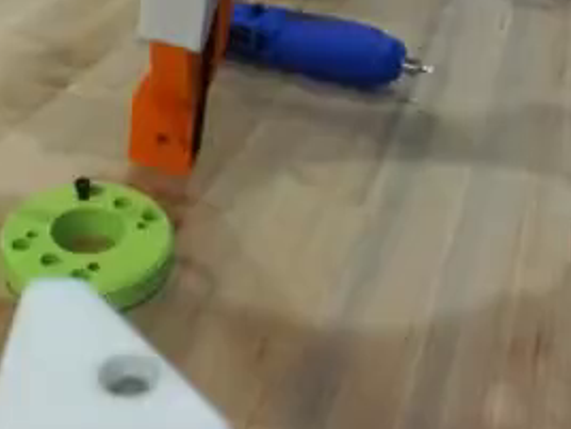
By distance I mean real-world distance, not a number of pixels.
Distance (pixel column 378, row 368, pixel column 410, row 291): 0.059 m
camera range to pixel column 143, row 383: 0.138 m
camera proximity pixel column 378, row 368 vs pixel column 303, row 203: pixel column 378, row 368
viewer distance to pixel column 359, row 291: 0.415 m
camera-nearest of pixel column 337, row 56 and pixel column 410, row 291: pixel column 410, row 291
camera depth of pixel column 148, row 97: 0.440 m
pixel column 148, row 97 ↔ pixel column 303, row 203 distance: 0.113 m
